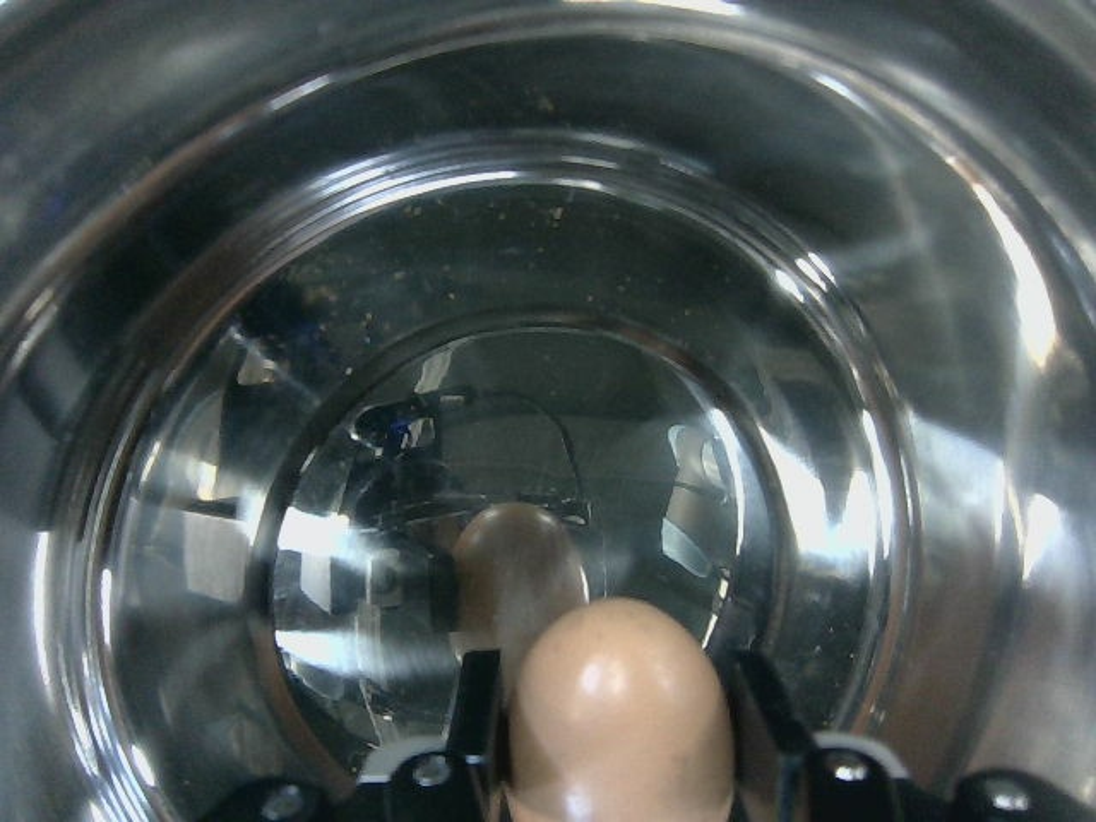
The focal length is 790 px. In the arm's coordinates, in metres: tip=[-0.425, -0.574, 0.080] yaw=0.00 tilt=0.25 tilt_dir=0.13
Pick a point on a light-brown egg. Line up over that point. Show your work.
Light-brown egg: pixel (622, 737)
Spot straight below the gripper: (613, 698)
Offset right in the image ≈ -0.008 m
Offset up in the image ≈ 0.007 m (as if seen from straight overhead; perspective puts the point's pixel below the landing spot)
Image right, in the arm's axes = (cos(yaw), sin(yaw)) = (cos(0.00), sin(0.00)) = (1.000, 0.000)
Image up, in the arm's axes = (-sin(yaw), cos(yaw)) = (0.000, 1.000)
Move = offset right × image right + offset up × image up = -0.008 × (1.000, 0.000) + 0.007 × (0.000, 1.000) = (-0.008, 0.007) m
Goal = tip + move = (-0.425, -0.574) + (-0.008, 0.007) = (-0.433, -0.567) m
Distance to move = √((-0.008)² + 0.007²) = 0.011 m
Lined up to begin with (within 0.02 m)? 0.011 < 0.02, so yes
